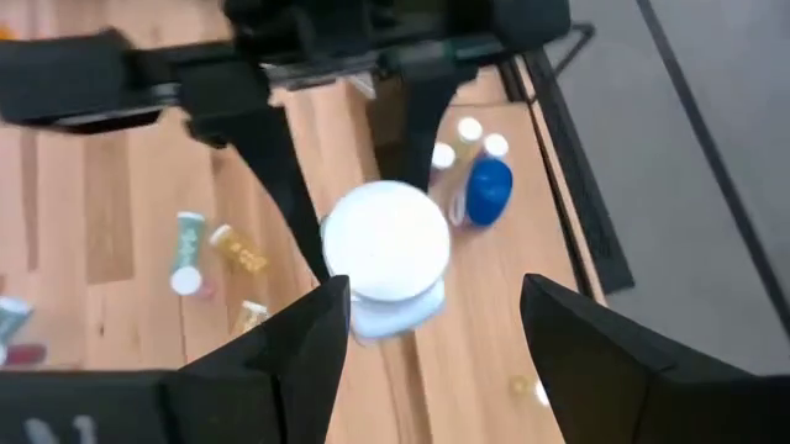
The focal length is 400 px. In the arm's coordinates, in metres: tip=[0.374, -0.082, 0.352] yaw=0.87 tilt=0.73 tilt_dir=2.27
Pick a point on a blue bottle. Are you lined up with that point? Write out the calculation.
Blue bottle: at (489, 191)
Going straight down, the gripper lands at: (427, 298)
Gap right in the image: about 0.107 m
Gap up in the image: about 0.136 m
Image right, in the arm's axes = (cos(yaw), sin(yaw)) = (cos(0.87), sin(0.87)) = (0.645, 0.764)
Image up, in the arm's axes = (-sin(yaw), cos(yaw)) = (-0.764, 0.645)
Move = gap right * image right + gap up * image up = 0.107 * (0.645, 0.764) + 0.136 * (-0.764, 0.645) = (-0.035, 0.169) m
Target = tip + move = (0.374, -0.082) + (-0.035, 0.169) = (0.339, 0.087) m
Length of the move = sqrt((-0.035)^2 + 0.169^2) = 0.173 m
Lined up (within 0.02 m)? 0.173 >= 0.02, so no
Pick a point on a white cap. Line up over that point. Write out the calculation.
White cap: at (385, 241)
Going straight down, the gripper lands at: (427, 298)
Gap right in the image: about -0.013 m
Gap up in the image: about 0.017 m
Image right, in the arm's axes = (cos(yaw), sin(yaw)) = (cos(0.87), sin(0.87)) = (0.645, 0.764)
Image up, in the arm's axes = (-sin(yaw), cos(yaw)) = (-0.764, 0.645)
Move = gap right * image right + gap up * image up = -0.013 * (0.645, 0.764) + 0.017 * (-0.764, 0.645) = (-0.021, 0.001) m
Target = tip + move = (0.374, -0.082) + (-0.021, 0.001) = (0.353, -0.081) m
Length of the move = sqrt((-0.021)^2 + 0.001^2) = 0.021 m
Lined up to begin with (within 0.02 m)? 0.021 >= 0.02, so no
